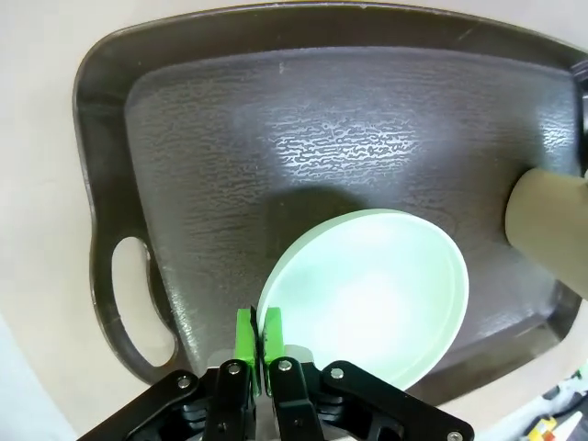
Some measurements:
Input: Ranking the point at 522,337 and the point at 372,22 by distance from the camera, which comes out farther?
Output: The point at 522,337 is farther.
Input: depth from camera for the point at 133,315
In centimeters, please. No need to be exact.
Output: The camera is 19 cm from the point at 133,315.
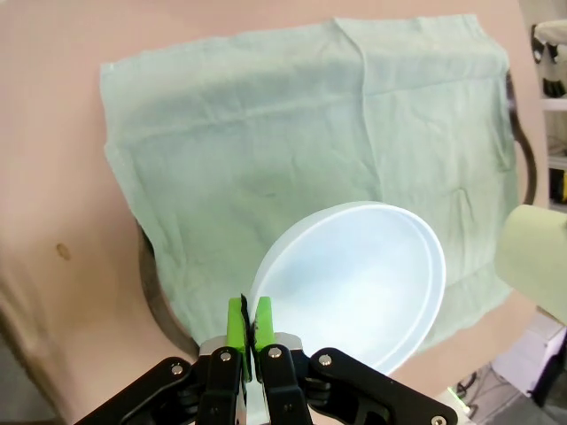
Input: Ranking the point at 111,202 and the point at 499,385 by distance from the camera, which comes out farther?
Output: The point at 499,385 is farther.
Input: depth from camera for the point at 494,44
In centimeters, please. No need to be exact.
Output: The camera is 26 cm from the point at 494,44.
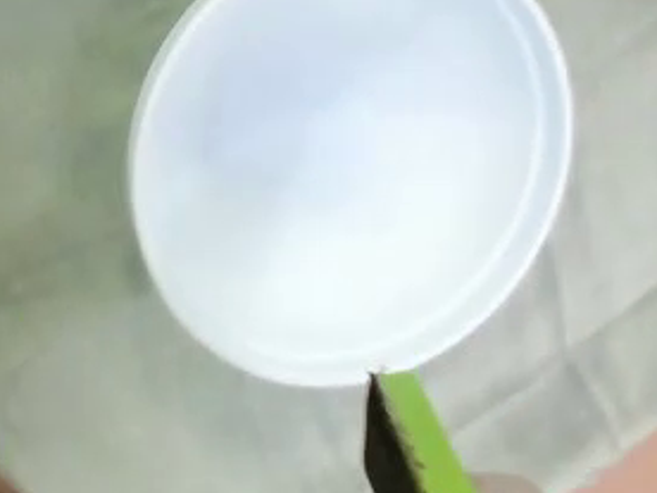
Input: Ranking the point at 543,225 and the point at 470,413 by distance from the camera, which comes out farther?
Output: The point at 470,413 is farther.
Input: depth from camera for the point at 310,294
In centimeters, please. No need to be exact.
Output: The camera is 21 cm from the point at 310,294.
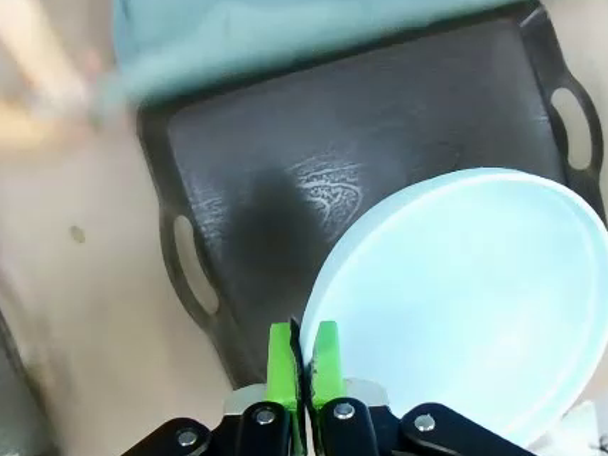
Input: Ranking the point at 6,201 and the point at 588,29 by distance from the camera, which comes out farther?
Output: The point at 588,29 is farther.
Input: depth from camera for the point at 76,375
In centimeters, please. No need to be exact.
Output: The camera is 42 cm from the point at 76,375.
